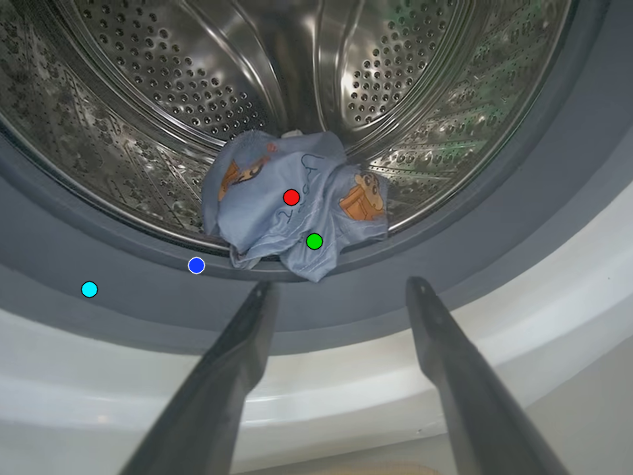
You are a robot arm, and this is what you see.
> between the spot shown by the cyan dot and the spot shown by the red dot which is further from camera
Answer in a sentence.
Measured from the camera, the farther of the spot shown by the cyan dot and the spot shown by the red dot is the spot shown by the red dot.
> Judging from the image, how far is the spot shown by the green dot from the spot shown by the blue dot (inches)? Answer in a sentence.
The straight-line distance between the spot shown by the green dot and the spot shown by the blue dot is 3.2 inches.
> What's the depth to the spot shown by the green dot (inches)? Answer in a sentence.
The spot shown by the green dot appears at a camera distance of 9.2 inches.
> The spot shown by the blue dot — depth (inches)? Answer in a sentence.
The estimated depth of the spot shown by the blue dot from the camera is 8.9 inches.
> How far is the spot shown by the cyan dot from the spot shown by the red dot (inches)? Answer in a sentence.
The spot shown by the cyan dot and the spot shown by the red dot sit about 4.9 inches from each other.
